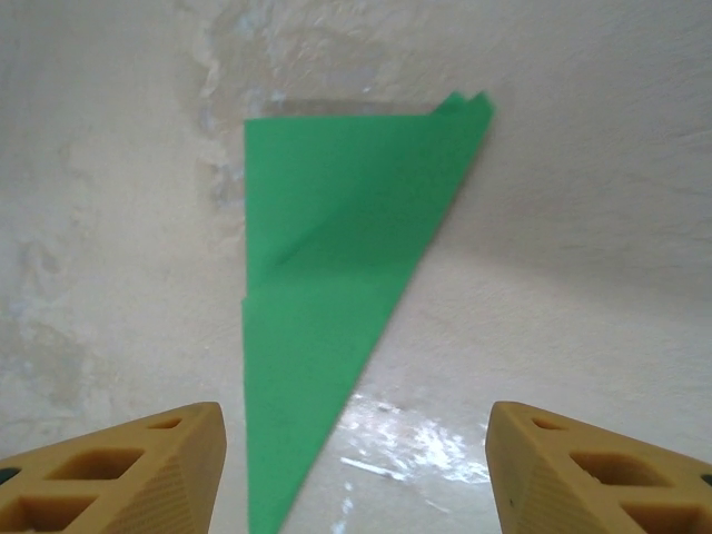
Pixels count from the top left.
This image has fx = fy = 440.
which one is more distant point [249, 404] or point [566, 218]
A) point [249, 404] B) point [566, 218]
A
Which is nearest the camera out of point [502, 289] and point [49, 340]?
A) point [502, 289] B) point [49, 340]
A
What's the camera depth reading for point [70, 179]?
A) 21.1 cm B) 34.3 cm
A
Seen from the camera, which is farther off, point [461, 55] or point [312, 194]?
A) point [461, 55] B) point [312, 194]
B
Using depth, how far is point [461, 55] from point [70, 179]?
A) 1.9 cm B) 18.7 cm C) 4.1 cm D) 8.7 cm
B
